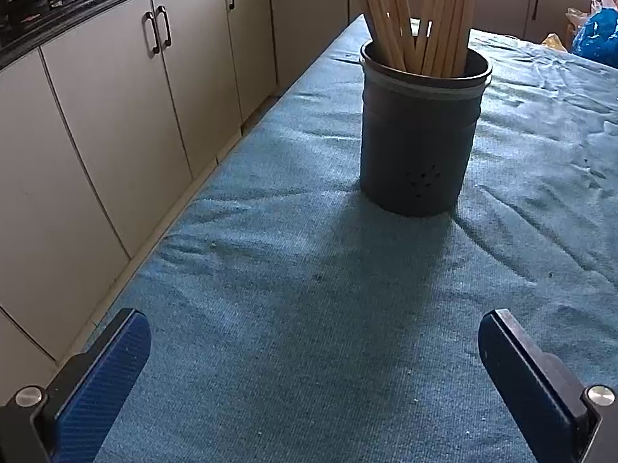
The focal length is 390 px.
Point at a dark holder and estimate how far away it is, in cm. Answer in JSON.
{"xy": [419, 122], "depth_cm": 21.4}
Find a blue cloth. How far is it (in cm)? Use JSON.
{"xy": [313, 431], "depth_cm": 15.6}
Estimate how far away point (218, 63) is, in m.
1.33
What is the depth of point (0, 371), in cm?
62.4
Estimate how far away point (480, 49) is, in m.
0.51
